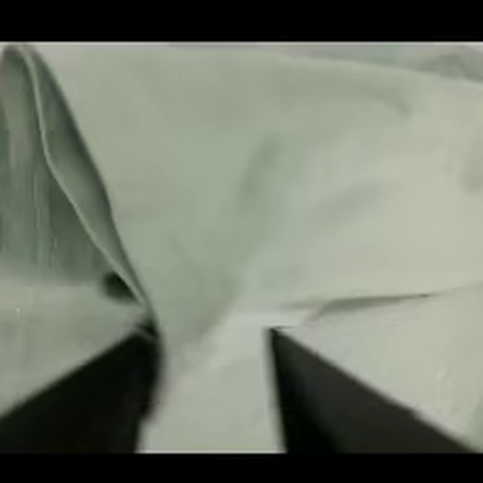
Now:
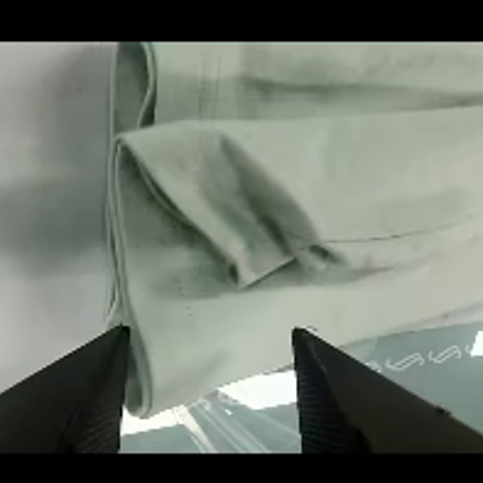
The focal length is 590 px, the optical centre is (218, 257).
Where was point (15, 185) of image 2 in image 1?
out of view
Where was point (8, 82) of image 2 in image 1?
out of view
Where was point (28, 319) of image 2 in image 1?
out of view
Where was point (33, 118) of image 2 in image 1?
out of view
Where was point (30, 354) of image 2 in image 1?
out of view
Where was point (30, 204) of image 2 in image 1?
out of view
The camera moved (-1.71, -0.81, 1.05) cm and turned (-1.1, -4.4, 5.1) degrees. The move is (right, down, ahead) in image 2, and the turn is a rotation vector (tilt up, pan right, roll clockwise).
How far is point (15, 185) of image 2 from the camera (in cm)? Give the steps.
In image 1: out of view, so can't triangulate
Depth ≈ 17.2 cm
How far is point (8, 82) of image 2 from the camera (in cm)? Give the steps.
In image 1: out of view, so can't triangulate
Depth ≈ 16.3 cm
